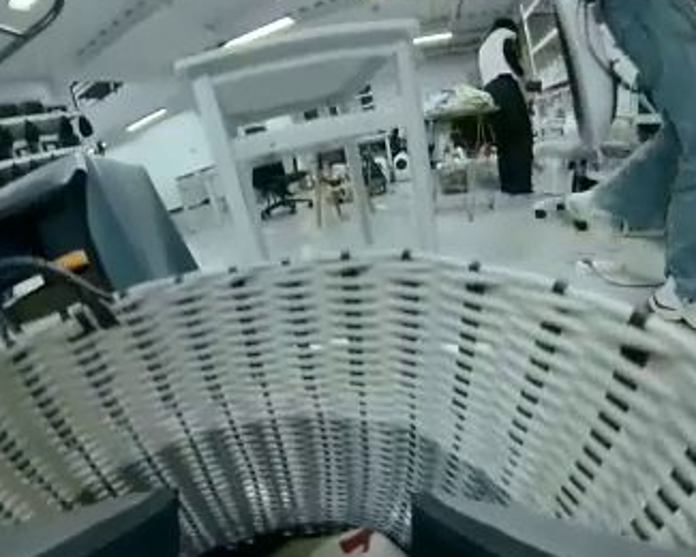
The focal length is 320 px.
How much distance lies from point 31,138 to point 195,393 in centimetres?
401.1

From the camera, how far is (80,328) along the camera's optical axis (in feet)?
0.604

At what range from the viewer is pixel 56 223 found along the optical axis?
696 millimetres

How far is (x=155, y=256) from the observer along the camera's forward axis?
2.978ft

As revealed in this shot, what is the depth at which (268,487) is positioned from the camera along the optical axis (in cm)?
26.6

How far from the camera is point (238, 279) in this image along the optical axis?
219mm

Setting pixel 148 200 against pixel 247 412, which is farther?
pixel 148 200

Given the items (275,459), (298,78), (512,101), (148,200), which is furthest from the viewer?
(512,101)

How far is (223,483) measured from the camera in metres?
0.250

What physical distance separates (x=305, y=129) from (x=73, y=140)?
376.3 cm

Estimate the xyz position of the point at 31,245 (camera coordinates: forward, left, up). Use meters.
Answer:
(0.724, 0.966, 0.148)

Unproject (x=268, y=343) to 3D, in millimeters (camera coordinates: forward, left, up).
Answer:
(231, 59, -48)

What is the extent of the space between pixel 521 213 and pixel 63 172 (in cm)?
234.8

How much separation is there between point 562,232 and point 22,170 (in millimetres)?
4349

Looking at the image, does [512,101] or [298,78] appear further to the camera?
[512,101]

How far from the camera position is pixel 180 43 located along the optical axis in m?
3.995

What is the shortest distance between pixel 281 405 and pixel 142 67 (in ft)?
19.961

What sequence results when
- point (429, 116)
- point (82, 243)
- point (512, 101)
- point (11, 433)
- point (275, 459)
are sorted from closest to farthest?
point (11, 433) → point (275, 459) → point (82, 243) → point (429, 116) → point (512, 101)

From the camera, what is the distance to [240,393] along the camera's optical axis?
0.237 meters

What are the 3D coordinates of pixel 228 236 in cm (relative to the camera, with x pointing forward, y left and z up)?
(326.6, 124.6, 46.8)

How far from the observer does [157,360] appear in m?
0.213

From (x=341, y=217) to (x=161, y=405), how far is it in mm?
2768

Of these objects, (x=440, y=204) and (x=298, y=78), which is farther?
(x=440, y=204)
